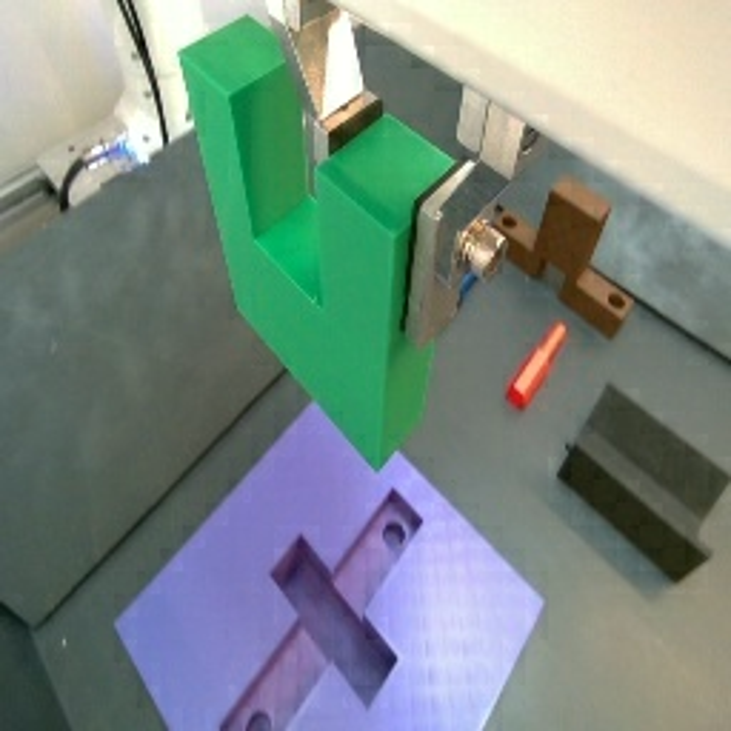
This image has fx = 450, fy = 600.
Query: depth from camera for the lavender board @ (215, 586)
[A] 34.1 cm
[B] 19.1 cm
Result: [A]
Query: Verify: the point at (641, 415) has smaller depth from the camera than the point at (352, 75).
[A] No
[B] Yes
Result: [A]
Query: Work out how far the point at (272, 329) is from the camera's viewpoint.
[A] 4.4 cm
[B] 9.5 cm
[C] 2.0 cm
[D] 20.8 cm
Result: [D]
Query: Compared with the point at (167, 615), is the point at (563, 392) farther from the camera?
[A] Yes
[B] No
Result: [A]
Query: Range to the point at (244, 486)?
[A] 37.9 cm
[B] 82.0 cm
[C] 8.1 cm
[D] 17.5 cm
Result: [A]
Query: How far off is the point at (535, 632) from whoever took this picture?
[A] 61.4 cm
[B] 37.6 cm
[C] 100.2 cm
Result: [B]
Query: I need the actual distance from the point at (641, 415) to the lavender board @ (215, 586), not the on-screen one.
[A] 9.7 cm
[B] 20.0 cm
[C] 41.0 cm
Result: [C]
